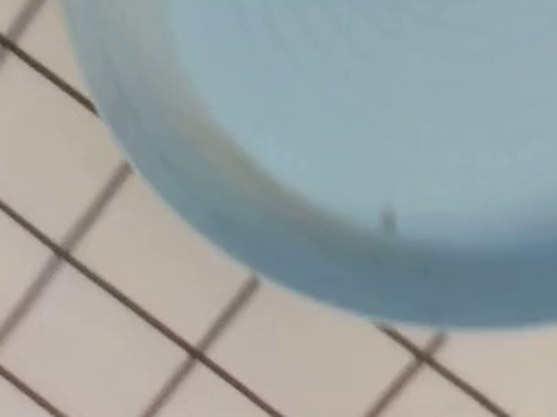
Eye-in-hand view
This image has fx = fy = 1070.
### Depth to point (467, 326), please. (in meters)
0.280

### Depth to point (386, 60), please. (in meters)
0.278

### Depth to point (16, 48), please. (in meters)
0.323

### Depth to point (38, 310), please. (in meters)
0.350

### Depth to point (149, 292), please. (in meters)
0.338

